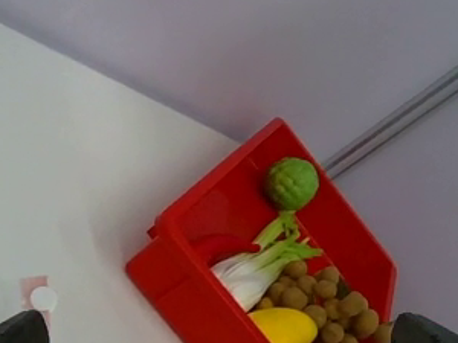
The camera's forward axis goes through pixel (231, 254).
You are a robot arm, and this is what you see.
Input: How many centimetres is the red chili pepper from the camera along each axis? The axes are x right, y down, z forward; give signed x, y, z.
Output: (-1.5, -0.7, 63.9)
